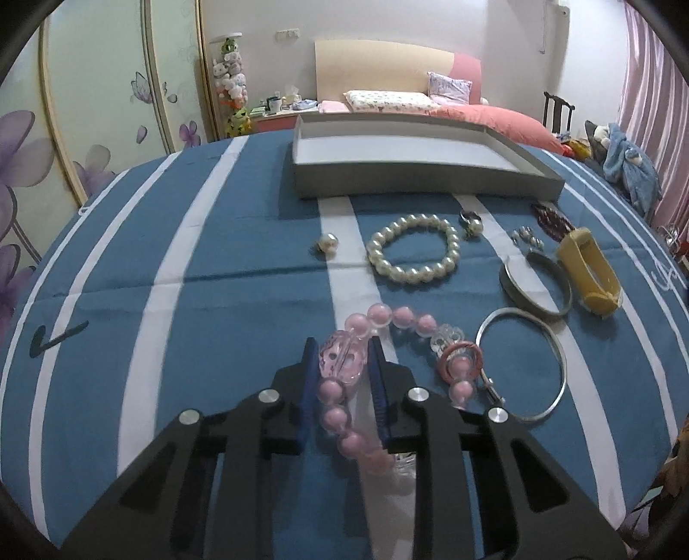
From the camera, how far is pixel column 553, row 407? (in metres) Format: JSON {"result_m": 0.098}
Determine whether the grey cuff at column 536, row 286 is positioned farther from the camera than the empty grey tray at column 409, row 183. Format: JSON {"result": false}
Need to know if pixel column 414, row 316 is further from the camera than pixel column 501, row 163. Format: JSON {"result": false}
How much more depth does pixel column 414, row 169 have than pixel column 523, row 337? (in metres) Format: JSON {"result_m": 0.082}
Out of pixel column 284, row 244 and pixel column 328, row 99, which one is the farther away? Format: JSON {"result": "pixel column 328, row 99"}
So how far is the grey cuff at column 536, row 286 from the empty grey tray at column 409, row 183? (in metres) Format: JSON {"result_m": 0.142}
